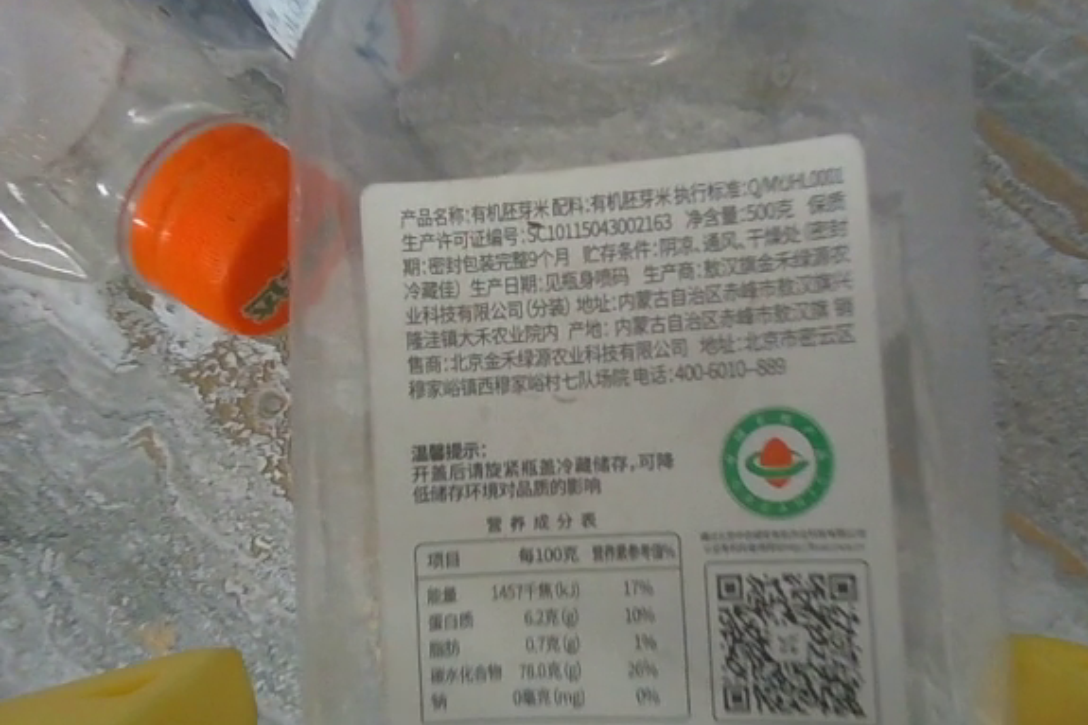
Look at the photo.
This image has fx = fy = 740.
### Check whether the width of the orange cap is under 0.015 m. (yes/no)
No

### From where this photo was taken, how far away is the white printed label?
Roughly 0.087 m from the viewpoint.

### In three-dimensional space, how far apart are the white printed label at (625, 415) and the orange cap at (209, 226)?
They're about 0.068 m apart.

